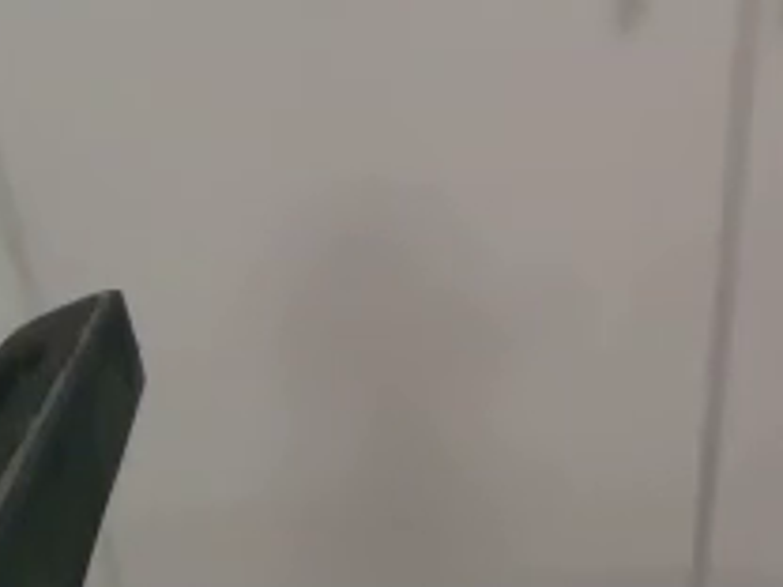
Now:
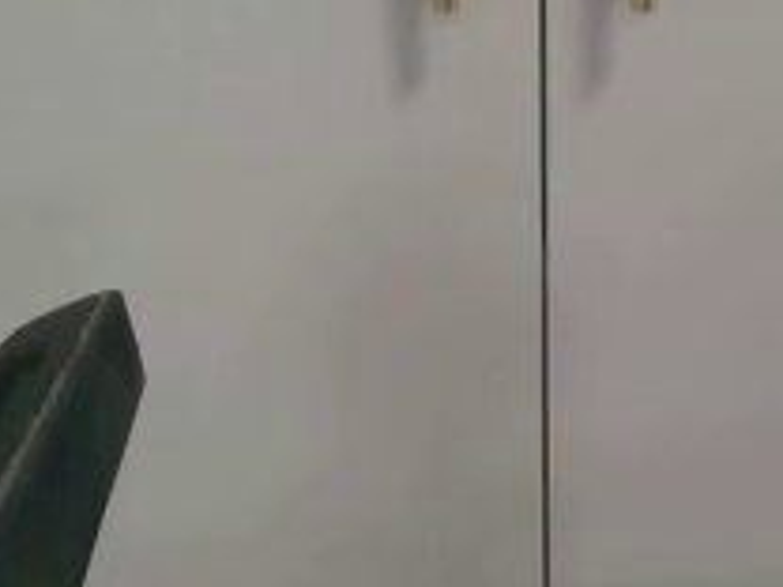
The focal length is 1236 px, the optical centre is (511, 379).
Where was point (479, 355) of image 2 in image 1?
[669, 273]
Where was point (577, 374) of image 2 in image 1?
[756, 291]
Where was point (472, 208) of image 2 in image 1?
[676, 134]
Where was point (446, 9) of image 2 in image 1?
out of view
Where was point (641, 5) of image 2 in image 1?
out of view
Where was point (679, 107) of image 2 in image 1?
out of view
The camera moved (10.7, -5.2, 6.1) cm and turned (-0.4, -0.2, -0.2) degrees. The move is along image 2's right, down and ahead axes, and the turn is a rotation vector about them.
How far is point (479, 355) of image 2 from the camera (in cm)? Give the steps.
Match in image 1: (669, 273)
Lens distortion: small
Without the rotation = (669, 273) rotated by (0.4, 0.2, 0.2) degrees = (674, 265)
Shift in x = 674 − 479 = 195 px
Pixels from centre = 674 − 511 = 163 px
Depth = (focal length × move right − pixels from centre × move ahead) ÷ shift = (1236 × 10.7 − 163 × 6.1) ÷ 195 = (13225.2 − 994.3) ÷ 195 = 12230.9 ÷ 195 = 62.7 cm
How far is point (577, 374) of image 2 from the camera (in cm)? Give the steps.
Match in image 1: (756, 291)
Lens distortion: small
Without the rotation = (756, 291) rotated by (0.4, 0.2, 0.2) degrees = (761, 283)
Shift in x = 761 − 577 = 184 px
Pixels from centre = 761 − 511 = 250 px
Depth = (focal length × move right − pixels from centre × move ahead) ÷ shift = (1236 × 10.7 − 250 × 6.1) ÷ 184 = (13225.2 − 1525) ÷ 184 = 11700.2 ÷ 184 = 63.6 cm
